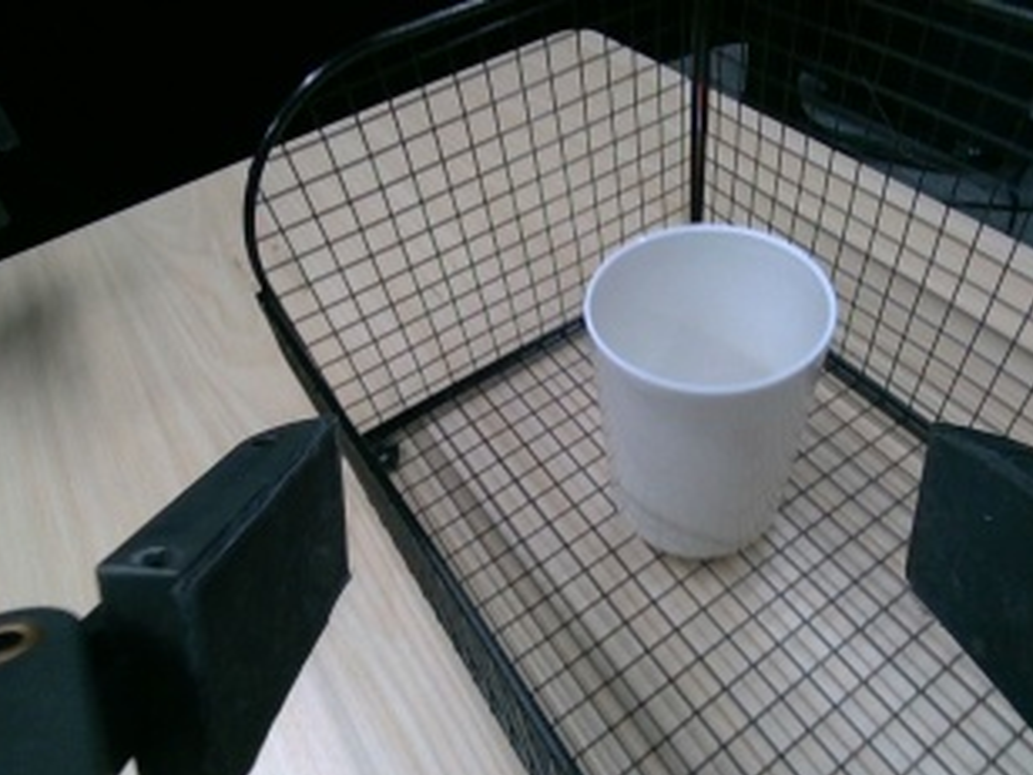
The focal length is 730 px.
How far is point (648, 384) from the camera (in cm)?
19.9
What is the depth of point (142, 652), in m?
0.062
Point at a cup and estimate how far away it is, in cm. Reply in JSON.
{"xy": [712, 303], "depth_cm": 26.3}
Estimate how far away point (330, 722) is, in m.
0.257
